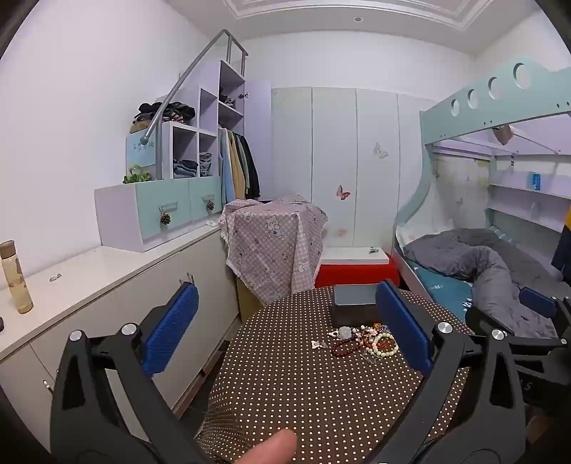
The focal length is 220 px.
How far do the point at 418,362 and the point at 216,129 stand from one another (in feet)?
5.10

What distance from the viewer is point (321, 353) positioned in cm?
38.5

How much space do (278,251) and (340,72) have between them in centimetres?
168.7

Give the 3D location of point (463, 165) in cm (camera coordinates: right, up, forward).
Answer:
(173.2, 54.4, 159.7)

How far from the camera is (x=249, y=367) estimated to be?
34.7 cm

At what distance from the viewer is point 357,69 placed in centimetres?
163.0

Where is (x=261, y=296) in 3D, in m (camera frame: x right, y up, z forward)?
(-0.164, -0.483, 1.341)

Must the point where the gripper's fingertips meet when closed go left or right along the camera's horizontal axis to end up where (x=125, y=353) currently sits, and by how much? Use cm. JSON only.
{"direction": "left", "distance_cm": 5.6}

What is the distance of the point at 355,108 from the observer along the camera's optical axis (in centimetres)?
171.3

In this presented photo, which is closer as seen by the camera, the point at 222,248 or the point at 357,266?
the point at 222,248

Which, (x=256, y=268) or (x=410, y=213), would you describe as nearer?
(x=256, y=268)

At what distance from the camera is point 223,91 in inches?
68.70

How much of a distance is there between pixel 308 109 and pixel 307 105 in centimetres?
3.9

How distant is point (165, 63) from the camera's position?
112.8 cm

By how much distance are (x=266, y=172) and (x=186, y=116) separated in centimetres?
92.6

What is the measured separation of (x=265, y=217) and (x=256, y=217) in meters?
0.06

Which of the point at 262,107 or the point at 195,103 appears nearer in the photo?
the point at 195,103

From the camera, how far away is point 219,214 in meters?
1.39

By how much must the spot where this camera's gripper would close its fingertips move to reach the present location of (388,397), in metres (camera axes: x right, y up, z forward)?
(0.169, -0.258, 0.118)

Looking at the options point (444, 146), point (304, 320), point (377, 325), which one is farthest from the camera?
point (444, 146)

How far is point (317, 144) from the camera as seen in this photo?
6.035 feet

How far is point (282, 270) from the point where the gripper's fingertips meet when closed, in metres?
1.19

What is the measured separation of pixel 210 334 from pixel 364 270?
3.954ft

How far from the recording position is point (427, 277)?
1.18m

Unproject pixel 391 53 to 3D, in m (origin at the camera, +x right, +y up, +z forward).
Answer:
(1.027, 1.649, 1.519)

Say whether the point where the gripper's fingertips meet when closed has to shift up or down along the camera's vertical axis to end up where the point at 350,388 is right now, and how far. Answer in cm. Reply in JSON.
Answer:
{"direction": "down", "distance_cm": 25.4}

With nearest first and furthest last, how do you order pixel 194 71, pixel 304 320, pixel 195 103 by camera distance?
pixel 304 320 < pixel 195 103 < pixel 194 71
